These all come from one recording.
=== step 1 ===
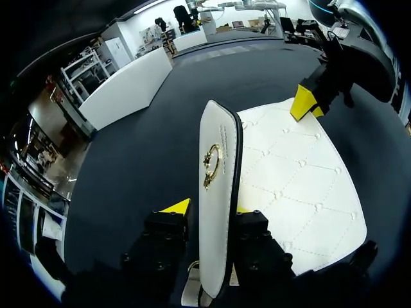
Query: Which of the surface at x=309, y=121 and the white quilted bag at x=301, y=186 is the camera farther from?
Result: surface at x=309, y=121
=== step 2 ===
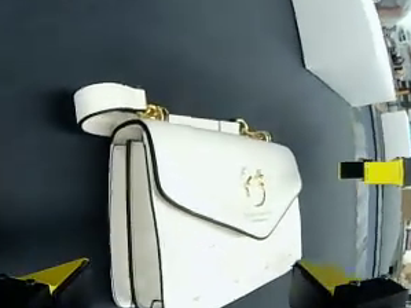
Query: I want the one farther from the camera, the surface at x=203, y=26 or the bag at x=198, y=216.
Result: surface at x=203, y=26
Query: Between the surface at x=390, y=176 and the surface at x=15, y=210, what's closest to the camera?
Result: surface at x=15, y=210
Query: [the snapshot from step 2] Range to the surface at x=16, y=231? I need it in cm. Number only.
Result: 15.4
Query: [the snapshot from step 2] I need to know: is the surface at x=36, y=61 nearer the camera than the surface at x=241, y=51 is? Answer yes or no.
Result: Yes
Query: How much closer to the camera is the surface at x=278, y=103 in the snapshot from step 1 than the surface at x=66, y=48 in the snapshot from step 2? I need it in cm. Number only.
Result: 2.5
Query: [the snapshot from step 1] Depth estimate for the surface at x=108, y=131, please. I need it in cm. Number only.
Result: 41.4
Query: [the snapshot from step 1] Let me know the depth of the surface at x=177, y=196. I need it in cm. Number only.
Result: 19.0
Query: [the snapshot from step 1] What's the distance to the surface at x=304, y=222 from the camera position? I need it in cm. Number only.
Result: 8.3
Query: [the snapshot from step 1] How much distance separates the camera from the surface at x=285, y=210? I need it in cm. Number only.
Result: 9.7
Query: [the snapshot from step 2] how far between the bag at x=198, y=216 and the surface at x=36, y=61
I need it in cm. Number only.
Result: 15.9
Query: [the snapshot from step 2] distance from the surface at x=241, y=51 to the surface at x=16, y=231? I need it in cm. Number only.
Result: 32.7
